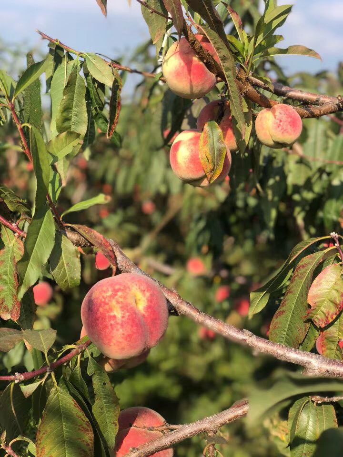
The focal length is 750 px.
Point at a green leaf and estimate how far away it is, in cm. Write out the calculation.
Pixel: (296, 304)
Edges: (281, 343), (315, 253)
Size in pixels = √((315 - 281)² + (343 - 253)²) = 96 px
Real size ≈ 9.3 cm
Distance = focal length × real size / size in pixels = 750 × 9.3 / 96 = 72.7 cm
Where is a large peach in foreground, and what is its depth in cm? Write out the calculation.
Pixel: (125, 314)
Edges: (86, 333), (164, 295)
Size in pixels = √((164 - 86)² + (333 - 295)²) = 87 px
Real size ≈ 7.8 cm
Distance = focal length × real size / size in pixels = 750 × 7.8 / 87 = 67.2 cm
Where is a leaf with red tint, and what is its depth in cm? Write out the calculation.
Pixel: (115, 104)
Edges: (110, 137), (117, 71)
Size in pixels = √((117 - 110)² + (137 - 71)²) = 66 px
Real size ≈ 7.0 cm
Distance = focal length × real size / size in pixels = 750 × 7.0 / 66 = 79.5 cm
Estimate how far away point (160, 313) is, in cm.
69.1
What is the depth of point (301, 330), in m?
0.721
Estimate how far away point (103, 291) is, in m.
0.686
